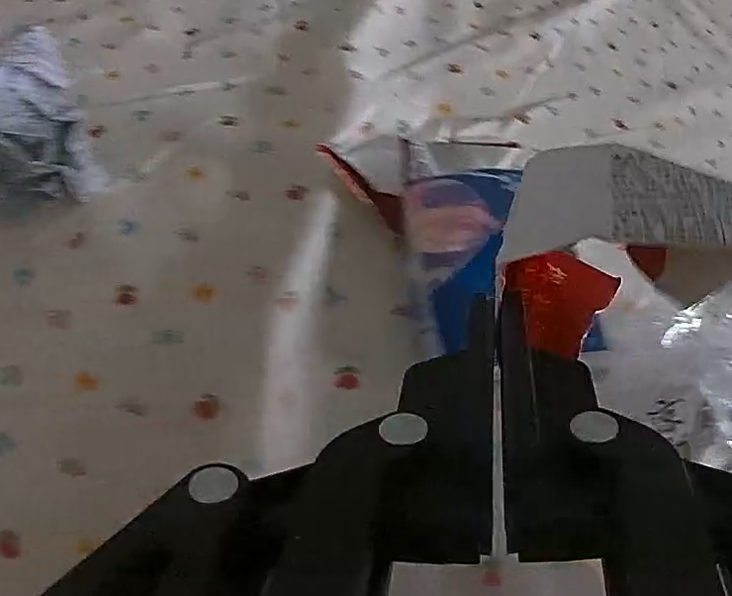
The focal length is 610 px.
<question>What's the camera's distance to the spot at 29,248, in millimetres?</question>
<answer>186</answer>
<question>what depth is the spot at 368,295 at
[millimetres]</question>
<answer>197</answer>
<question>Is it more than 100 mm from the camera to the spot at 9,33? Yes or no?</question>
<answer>Yes.</answer>
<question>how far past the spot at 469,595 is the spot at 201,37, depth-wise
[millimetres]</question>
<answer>126</answer>
